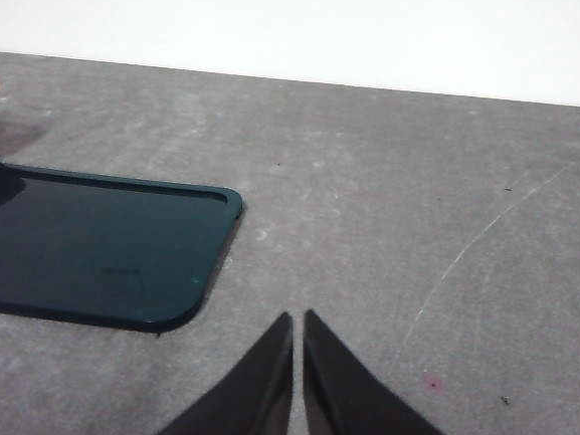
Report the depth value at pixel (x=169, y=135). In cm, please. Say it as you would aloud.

fifty-one centimetres

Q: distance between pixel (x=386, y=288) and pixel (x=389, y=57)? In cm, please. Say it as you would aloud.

forty-five centimetres

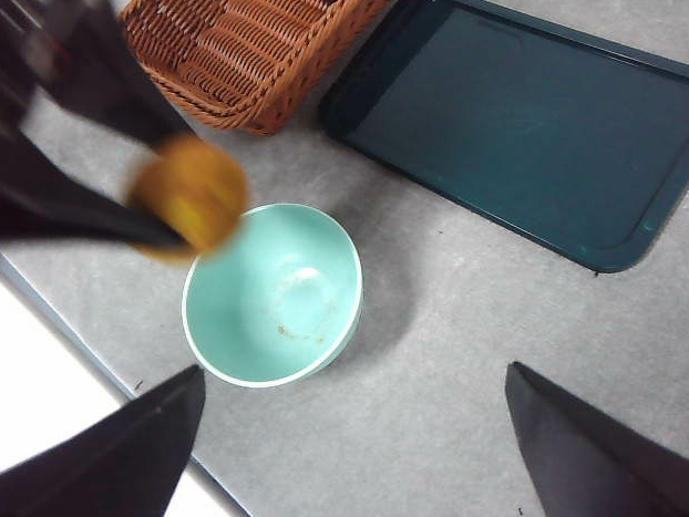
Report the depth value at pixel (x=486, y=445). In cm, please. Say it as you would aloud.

thirty centimetres

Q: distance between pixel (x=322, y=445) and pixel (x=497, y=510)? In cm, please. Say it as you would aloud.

eleven centimetres

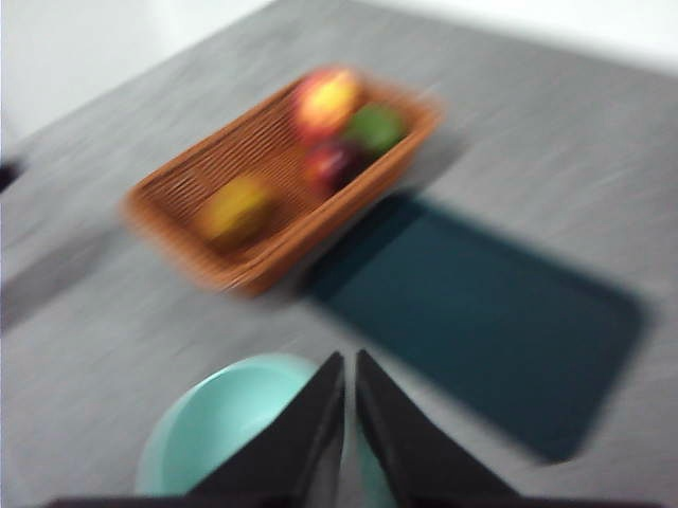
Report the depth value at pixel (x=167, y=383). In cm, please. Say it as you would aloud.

forty centimetres

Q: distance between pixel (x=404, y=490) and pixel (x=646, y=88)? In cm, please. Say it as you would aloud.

sixty-seven centimetres

